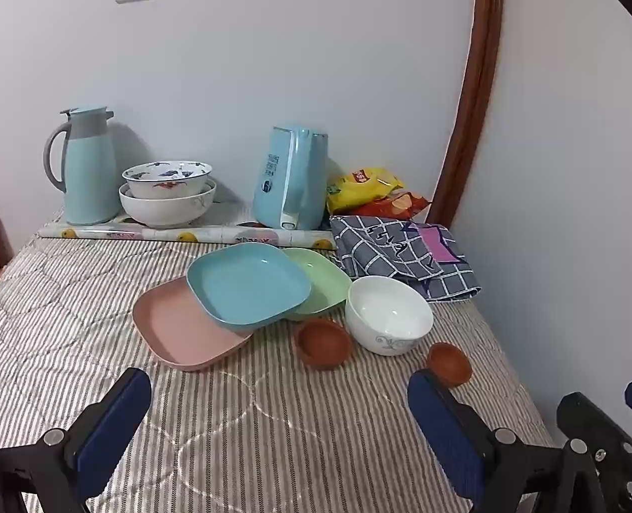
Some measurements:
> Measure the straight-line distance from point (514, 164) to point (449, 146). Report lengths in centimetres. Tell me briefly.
Just about 21.0 centimetres.
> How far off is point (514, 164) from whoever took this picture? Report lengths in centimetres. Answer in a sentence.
That's 56.6 centimetres.
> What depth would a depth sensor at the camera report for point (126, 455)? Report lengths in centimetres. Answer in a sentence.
I'd estimate 20.4 centimetres.
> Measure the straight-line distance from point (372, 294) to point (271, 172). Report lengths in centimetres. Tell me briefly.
Around 29.2 centimetres, point to point.
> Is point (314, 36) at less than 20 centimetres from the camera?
No
